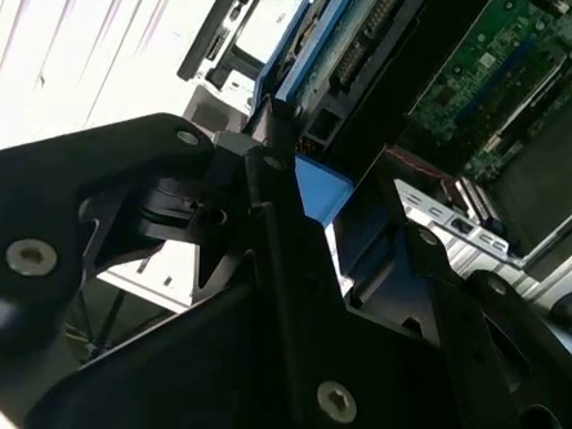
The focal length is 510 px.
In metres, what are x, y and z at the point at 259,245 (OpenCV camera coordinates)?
(-0.005, 0.005, 0.090)

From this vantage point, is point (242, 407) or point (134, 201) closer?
point (242, 407)

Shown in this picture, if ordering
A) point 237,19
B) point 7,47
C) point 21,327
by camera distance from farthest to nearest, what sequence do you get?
point 7,47 > point 237,19 > point 21,327

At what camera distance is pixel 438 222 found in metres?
0.424

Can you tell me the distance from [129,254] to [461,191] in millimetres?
473

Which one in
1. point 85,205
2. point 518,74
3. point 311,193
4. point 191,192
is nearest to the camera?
point 85,205

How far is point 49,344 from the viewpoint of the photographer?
6.9 cm

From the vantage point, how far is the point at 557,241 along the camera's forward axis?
0.436 m

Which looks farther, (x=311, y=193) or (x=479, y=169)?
(x=479, y=169)

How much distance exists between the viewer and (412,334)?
9.1cm

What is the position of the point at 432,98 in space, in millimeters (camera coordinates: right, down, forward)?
(153, -121, 525)

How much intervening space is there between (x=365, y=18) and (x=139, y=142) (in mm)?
61

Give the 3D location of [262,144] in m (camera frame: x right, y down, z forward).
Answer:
(-0.006, -0.017, 0.123)

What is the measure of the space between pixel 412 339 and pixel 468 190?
48.4cm

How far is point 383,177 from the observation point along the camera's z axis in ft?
0.450

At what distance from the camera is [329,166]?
133mm

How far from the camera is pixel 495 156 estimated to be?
1.840ft

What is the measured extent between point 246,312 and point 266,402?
16 mm

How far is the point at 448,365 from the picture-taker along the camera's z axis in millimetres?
82

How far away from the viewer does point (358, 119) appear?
128mm

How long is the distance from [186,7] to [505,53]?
1.057 ft

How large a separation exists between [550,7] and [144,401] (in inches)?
20.61

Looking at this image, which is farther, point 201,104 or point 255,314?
point 201,104
